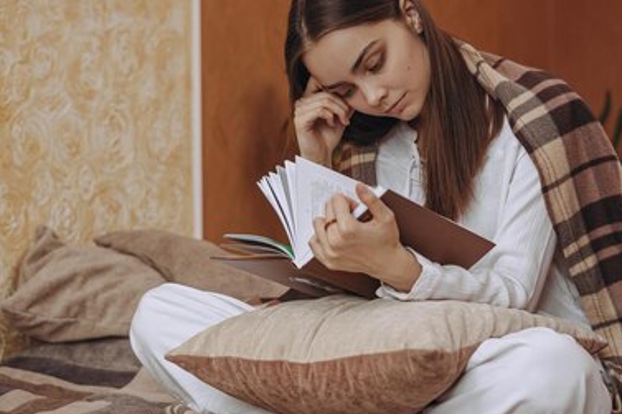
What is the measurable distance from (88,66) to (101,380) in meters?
0.77

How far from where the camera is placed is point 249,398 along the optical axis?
1740 mm

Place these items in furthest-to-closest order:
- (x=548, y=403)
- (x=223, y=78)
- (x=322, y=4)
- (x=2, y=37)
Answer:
(x=223, y=78) > (x=2, y=37) > (x=322, y=4) > (x=548, y=403)

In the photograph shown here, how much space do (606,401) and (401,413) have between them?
0.94 ft

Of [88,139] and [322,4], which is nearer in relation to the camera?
[322,4]

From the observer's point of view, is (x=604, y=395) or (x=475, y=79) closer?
(x=604, y=395)

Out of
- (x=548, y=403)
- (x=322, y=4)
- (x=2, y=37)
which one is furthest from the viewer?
(x=2, y=37)

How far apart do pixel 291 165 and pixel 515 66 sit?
576mm

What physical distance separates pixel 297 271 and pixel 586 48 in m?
3.03

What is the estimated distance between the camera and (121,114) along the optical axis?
109 inches

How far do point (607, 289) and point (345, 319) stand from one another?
18.2 inches

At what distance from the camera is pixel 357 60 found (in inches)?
75.5

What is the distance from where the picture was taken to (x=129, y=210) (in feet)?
9.20

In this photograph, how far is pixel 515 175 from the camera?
1.87 meters

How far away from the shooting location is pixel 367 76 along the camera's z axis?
193 centimetres

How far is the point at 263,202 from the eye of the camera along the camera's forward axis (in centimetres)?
318

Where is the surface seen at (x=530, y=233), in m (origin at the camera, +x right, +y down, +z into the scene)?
(0.35, 0.04, 1.82)

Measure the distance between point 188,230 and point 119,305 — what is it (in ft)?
1.86

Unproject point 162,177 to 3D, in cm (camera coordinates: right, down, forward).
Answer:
(-37, -7, 288)

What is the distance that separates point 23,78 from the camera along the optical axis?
2.49m

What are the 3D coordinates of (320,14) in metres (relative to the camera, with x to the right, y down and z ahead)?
(0.02, -0.32, 1.93)

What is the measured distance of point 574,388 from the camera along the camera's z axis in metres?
1.54

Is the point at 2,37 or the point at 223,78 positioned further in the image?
the point at 223,78
